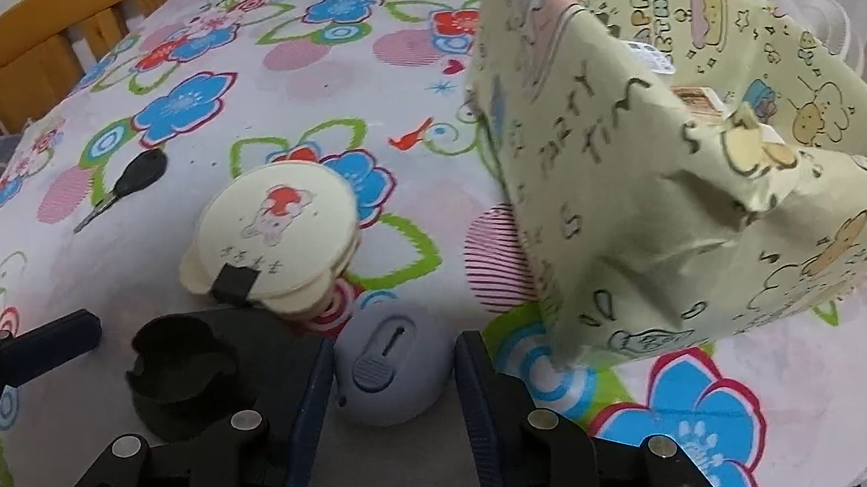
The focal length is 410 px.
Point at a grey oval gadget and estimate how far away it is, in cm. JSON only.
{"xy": [395, 352], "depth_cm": 11.9}
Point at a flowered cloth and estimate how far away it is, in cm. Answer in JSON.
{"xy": [343, 73], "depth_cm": 25.0}
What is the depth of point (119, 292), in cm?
15.9
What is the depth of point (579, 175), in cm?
8.5
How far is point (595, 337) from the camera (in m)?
0.09
